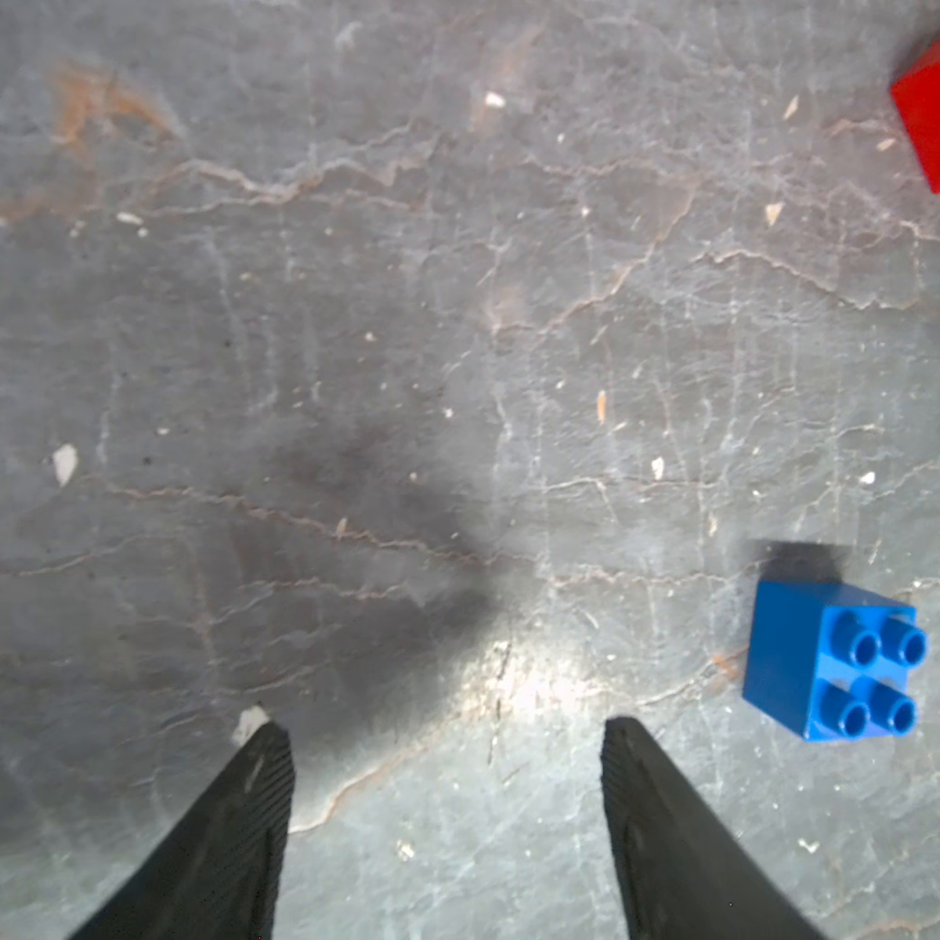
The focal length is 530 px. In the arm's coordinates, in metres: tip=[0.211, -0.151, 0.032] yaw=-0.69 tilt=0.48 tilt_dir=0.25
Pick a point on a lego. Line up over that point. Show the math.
Lego: at (836, 641)
Spot straight below the gripper: (410, 691)
Offset right in the picture ≈ 0.100 m
Offset up in the picture ≈ 0.006 m
Picture right, in the arm's axes = (cos(yaw), sin(yaw)) = (cos(-0.69), sin(-0.69)) = (0.771, -0.637)
Picture up, in the arm's axes = (-sin(yaw), cos(yaw)) = (0.637, 0.771)
Move = offset right × picture right + offset up × picture up = 0.100 × (0.771, -0.637) + 0.006 × (0.637, 0.771) = (0.081, -0.059) m
Goal = tip + move = (0.211, -0.151) + (0.081, -0.059) = (0.292, -0.210) m
Length of the move = √(0.081² + (-0.059)²) = 0.100 m
Lined up before moving (within 0.02 m)? 0.100 ≥ 0.02, so no
